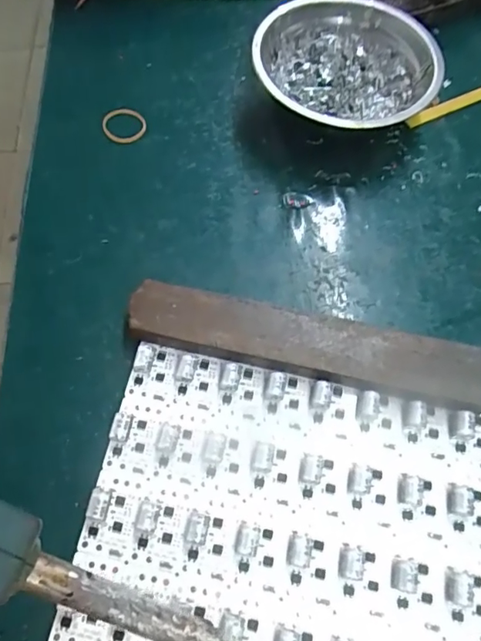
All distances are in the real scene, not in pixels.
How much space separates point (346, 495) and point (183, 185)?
8.68 inches

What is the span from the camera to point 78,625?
0.747ft

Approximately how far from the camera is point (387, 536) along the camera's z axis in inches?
9.76

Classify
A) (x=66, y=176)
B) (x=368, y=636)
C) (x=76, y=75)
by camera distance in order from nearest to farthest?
(x=368, y=636) → (x=66, y=176) → (x=76, y=75)

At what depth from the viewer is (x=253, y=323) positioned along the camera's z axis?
0.28m

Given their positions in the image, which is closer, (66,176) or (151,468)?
(151,468)

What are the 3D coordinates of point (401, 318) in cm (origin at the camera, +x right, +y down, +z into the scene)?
(9.6, -0.1, 30.0)

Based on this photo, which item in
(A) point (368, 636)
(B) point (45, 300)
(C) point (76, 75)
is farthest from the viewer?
(C) point (76, 75)

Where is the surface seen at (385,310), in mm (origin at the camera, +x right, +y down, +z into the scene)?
(87, -6, 301)

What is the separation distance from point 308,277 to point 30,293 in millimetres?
171

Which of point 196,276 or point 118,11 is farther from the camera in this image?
point 118,11

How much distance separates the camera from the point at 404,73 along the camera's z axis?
358mm

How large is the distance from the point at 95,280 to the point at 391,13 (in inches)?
11.01

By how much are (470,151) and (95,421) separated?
0.31 m

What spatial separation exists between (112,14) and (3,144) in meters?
1.02

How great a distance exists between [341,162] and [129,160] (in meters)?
0.15

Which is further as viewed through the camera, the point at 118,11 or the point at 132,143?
the point at 118,11

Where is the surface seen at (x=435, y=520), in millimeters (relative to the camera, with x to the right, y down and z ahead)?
(98, 101, 252)

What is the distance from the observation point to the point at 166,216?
32.8 cm

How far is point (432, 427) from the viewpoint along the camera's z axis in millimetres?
270

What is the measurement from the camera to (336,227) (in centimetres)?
32.3

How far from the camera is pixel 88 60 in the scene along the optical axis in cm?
39.0

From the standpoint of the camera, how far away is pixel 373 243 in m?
0.32
